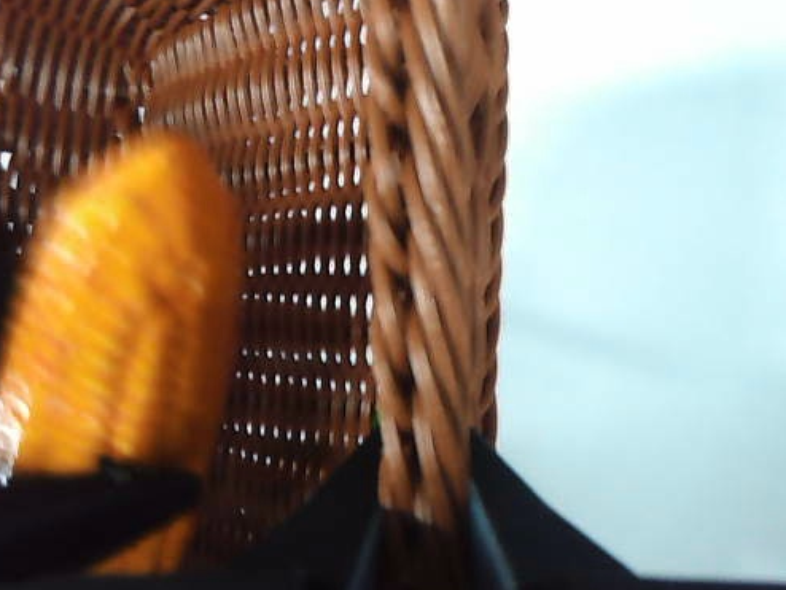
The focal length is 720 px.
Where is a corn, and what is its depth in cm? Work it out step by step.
Position in the image: (118, 349)
Endpoints: (92, 470), (159, 134)
Apparent size = sqrt((159 - 92)**2 + (470 - 134)**2) = 343 px
Physical size ~ 7.7 cm
Depth = focal length * physical size / apparent size = 720 * 7.7 / 343 = 16.2 cm
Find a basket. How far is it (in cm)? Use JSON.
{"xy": [326, 54], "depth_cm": 19.8}
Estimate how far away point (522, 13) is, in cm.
41.2
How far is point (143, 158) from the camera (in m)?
0.164
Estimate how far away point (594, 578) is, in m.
0.078
